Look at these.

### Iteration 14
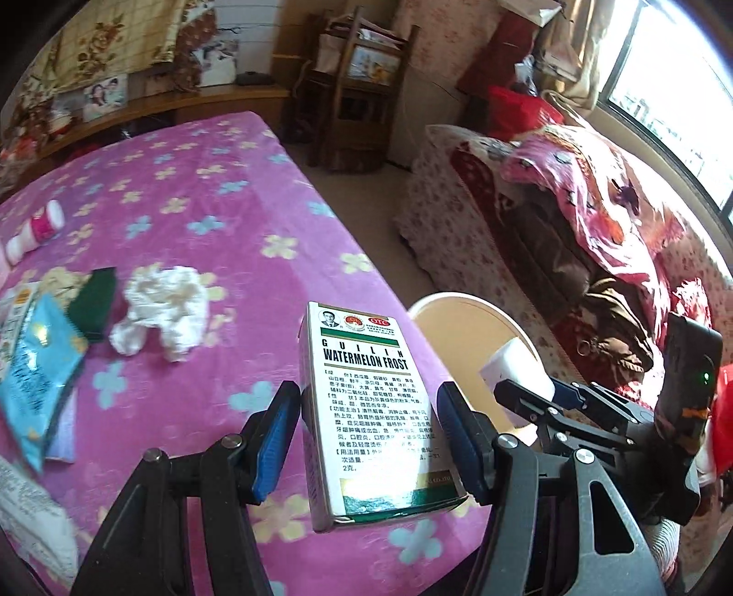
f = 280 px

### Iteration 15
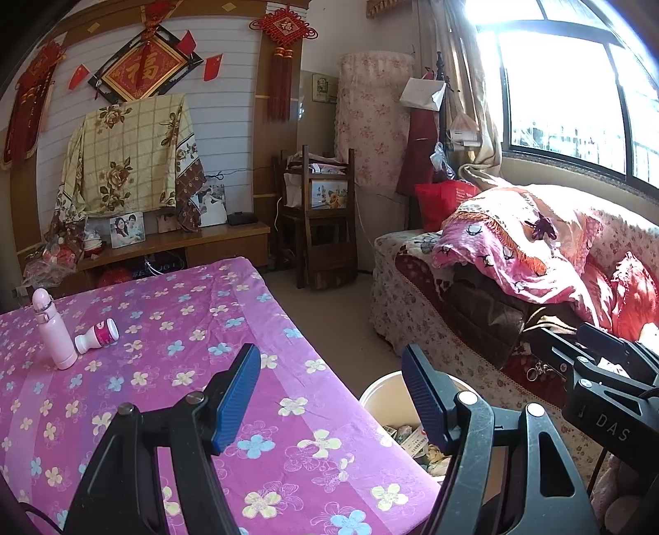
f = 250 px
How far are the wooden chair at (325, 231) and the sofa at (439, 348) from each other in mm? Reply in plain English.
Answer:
Just about 1168 mm.
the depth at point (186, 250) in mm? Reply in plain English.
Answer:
Point (186, 250) sits about 1336 mm away.
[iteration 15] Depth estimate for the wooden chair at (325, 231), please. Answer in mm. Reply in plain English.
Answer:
Depth: 1720 mm.
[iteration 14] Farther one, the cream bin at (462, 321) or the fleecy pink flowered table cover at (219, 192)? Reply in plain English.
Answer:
The cream bin is further away.
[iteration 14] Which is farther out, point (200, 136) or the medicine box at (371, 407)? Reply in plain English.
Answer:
point (200, 136)
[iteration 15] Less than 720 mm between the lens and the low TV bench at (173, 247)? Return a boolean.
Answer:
False
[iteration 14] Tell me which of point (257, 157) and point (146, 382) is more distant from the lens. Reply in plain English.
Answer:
Point (257, 157) is further.
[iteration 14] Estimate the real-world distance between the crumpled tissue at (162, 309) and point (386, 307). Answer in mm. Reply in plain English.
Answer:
Close to 199 mm.
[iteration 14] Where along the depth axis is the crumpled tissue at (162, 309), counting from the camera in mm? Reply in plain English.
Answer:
About 179 mm from the camera.
